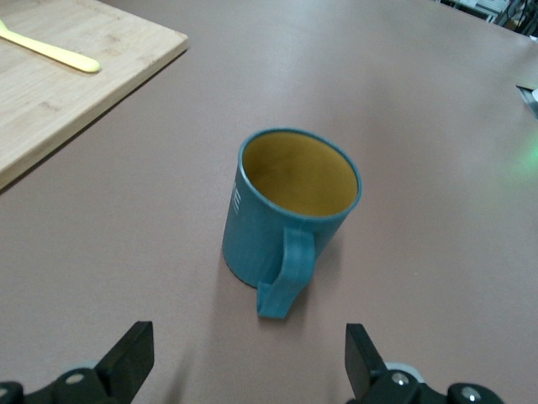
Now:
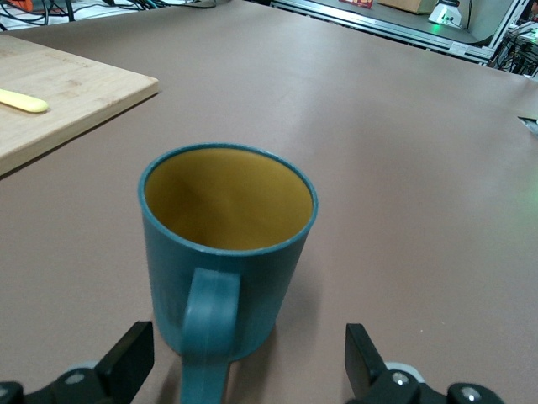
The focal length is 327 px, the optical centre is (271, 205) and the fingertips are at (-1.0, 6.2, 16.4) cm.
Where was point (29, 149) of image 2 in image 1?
[94, 110]
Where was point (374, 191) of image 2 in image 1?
[383, 156]
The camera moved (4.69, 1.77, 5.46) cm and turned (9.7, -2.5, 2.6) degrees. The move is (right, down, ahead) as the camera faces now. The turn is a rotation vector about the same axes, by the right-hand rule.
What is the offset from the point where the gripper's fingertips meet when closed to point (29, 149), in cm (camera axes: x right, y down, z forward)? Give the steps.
Same point in image 1: (94, 110)
Lens distortion: small
Corrected for the turn = (94, 110) rotated by (-9.7, 2.5, -2.6) degrees = (115, 176)
Shift in x = 115 − 29 = 86 px
Pixels from centre = 115 − 271 = -156 px
Depth = (focal length × move right − pixels from centre × move ahead) / shift = (327 × 4.69 − (-156) × 5.46) / 86 = (1533.63 − (-851.76)) / 86 = 2385.39 / 86 = 27.7 cm
Right of the camera ≈ -20.8 cm
Down from the camera ≈ -4.8 cm
Offset = (right, down, depth) − fingertips = (-20.8, -4.8, 27.7) − (-1.0, 6.2, 16.4) = (-19.8, -11.0, 11.3) cm
Would closing now pinch that exact spot? no
